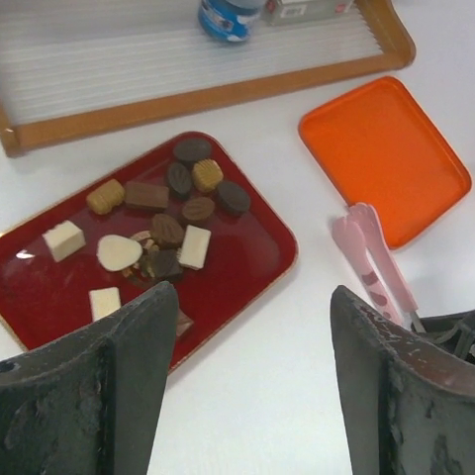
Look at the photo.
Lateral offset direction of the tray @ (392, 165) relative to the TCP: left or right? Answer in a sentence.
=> In this image, the tray @ (392, 165) sits on the gripper's right.
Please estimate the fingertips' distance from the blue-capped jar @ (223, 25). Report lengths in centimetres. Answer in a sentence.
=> The distance from the fingertips to the blue-capped jar @ (223, 25) is 38.3 centimetres.
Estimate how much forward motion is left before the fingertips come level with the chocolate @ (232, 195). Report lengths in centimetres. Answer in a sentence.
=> Moving straight along its axis, the tool tip reaches the level of the chocolate @ (232, 195) after 21.2 centimetres.
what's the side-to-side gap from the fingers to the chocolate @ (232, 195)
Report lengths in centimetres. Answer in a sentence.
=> The horizontal offset in the image from the tool tip to the chocolate @ (232, 195) is 3.2 centimetres to the left.
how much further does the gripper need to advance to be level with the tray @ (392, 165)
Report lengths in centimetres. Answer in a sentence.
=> The axial distance from the jaws to the tray @ (392, 165) is 31.8 centimetres.
